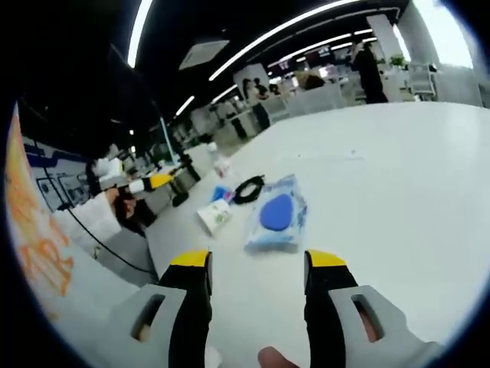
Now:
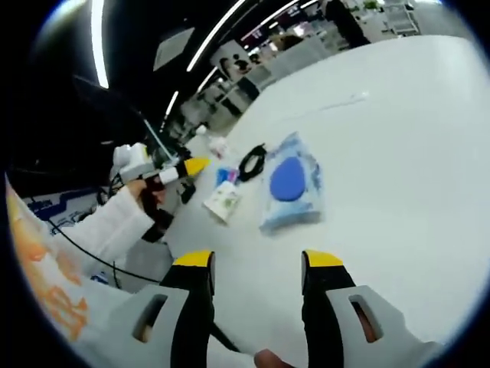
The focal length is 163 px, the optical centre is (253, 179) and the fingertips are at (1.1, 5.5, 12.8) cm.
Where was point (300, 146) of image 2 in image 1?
[295, 187]
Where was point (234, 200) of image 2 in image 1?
[225, 218]
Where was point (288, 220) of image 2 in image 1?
[270, 246]
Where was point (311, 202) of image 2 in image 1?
[293, 235]
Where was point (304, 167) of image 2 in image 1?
[294, 205]
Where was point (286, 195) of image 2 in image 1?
[273, 225]
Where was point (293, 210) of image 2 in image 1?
[276, 238]
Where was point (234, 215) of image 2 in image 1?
[222, 231]
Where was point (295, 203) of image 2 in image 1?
[278, 233]
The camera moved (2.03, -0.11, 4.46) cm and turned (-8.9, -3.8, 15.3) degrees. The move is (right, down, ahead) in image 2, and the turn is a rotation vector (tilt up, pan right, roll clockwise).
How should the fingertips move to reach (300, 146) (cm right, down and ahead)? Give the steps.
Match in image 1: (295, 187)
Lens distortion: small
Corrected for the turn = (295, 187) rotated by (8.9, 3.8, -15.3) degrees = (304, 149)
Shift in x = 304 - 300 = 4 px, too small to triangulate
Depth: about 34.1 cm
Right of the camera: about 10.4 cm
Down from the camera: about -7.4 cm
Offset = (right, down, depth) - fingertips = (10.4, -7.4, 34.1) - (1.1, 5.5, 12.8) = (9.3, -12.9, 21.3) cm
Between the fingers? no
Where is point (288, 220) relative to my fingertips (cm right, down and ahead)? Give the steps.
Match in image 1: (270, 246)
Lens distortion: small
Corrected for the turn = (270, 246) rotated by (8.9, 3.8, -15.3) degrees = (293, 211)
Shift in y = 211 - 220 = -9 px, too small to triangulate
Depth: about 25.6 cm
Right of the camera: about 5.8 cm
Down from the camera: about 6.7 cm
Offset = (right, down, depth) - fingertips = (5.8, 6.7, 25.6) - (1.1, 5.5, 12.8) = (4.7, 1.2, 12.8) cm
Between the fingers? no
